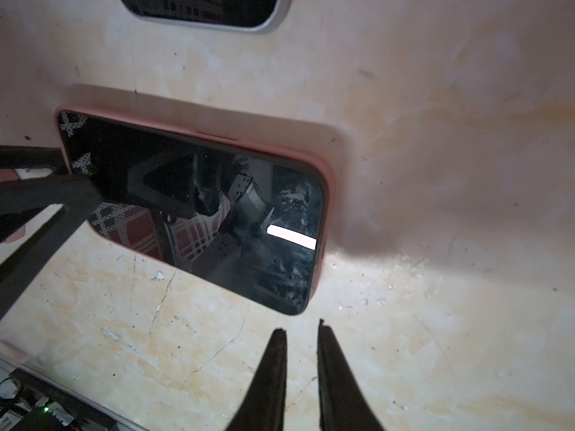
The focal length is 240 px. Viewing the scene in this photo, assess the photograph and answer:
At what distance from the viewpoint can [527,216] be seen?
80 mm

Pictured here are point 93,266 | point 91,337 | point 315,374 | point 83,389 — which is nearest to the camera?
point 315,374

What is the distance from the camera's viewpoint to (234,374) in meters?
0.19

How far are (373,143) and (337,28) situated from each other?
38 mm

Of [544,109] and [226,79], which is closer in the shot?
[544,109]

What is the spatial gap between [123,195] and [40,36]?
82mm

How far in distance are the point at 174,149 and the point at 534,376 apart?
0.19m

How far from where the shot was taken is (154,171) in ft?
0.39

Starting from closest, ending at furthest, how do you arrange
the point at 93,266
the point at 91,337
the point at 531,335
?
the point at 531,335
the point at 93,266
the point at 91,337

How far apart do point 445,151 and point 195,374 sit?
23.6cm

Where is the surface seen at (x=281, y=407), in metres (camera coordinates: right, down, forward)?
(-0.001, 0.057, 0.078)

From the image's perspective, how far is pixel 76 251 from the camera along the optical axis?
0.20m

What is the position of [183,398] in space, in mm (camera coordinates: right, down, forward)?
(-98, 163, 240)

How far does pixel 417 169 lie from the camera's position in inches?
3.42

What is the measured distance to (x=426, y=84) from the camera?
0.08m

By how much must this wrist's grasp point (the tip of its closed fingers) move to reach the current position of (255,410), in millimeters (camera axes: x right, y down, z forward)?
(-13, -4, -35)

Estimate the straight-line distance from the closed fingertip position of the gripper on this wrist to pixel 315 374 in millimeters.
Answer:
78

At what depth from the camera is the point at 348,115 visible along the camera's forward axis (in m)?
0.09

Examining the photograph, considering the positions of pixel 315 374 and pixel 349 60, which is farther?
pixel 315 374

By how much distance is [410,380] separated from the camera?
13.0cm

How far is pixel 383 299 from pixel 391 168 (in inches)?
2.39

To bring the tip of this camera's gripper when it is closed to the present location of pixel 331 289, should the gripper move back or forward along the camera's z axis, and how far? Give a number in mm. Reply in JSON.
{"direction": "forward", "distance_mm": 29}

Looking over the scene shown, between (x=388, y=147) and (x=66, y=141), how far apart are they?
0.526ft

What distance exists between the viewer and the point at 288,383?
6.70 inches

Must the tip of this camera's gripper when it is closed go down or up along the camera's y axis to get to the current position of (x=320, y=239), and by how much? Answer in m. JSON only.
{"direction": "up", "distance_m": 0.039}

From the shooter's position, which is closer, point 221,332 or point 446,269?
point 446,269

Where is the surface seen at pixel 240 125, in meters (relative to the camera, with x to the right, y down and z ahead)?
(-0.020, -0.037, 0.106)
